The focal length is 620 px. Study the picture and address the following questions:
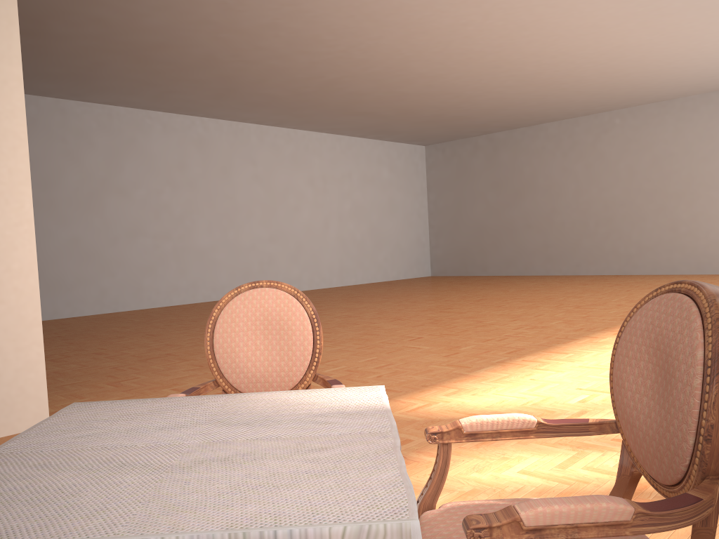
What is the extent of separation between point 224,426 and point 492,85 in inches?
465

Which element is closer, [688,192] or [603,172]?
[688,192]

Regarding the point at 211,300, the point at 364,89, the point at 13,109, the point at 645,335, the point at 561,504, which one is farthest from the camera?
the point at 211,300

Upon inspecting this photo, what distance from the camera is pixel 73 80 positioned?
10235mm

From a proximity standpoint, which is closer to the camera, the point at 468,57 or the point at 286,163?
the point at 468,57

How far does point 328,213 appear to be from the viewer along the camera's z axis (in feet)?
53.1

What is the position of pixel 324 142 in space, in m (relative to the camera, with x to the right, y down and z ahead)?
(-0.91, -3.48, 16.05)

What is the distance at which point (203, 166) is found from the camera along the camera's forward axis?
1351 centimetres

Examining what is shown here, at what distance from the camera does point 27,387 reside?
12.6 feet

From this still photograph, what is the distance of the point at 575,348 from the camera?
567 centimetres

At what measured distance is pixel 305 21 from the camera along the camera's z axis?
8.13 metres

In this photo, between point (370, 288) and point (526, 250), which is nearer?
point (370, 288)

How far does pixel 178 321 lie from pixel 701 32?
9.17m

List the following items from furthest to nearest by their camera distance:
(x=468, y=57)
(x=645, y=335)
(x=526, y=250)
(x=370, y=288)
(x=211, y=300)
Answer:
1. (x=526, y=250)
2. (x=370, y=288)
3. (x=211, y=300)
4. (x=468, y=57)
5. (x=645, y=335)

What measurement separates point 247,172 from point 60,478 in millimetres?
13764

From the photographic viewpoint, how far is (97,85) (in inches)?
417

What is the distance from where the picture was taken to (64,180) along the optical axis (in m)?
11.4

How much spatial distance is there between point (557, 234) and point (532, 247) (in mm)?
801

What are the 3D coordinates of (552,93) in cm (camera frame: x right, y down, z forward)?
(402, -383, 1298)

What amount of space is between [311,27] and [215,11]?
1344 millimetres

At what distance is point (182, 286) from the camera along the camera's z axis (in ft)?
43.0

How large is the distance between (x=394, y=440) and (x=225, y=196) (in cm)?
1331

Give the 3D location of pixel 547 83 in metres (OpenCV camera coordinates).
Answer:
(3.66, -3.76, 12.12)
